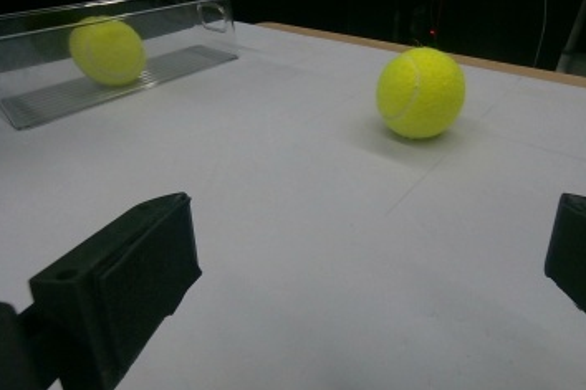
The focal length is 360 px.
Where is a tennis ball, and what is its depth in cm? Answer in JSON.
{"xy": [419, 93], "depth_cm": 24.3}
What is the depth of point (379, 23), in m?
1.47
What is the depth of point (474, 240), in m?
0.20
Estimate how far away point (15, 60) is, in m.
0.29
